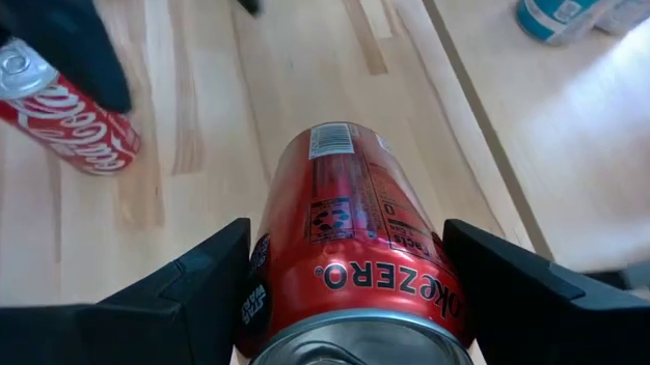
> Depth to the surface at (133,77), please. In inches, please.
~14.2in
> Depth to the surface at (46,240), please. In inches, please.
~11.5in
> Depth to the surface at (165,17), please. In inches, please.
~15.4in
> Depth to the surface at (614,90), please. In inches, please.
~9.1in
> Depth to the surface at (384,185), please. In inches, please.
~4.0in
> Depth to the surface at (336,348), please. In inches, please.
~2.7in
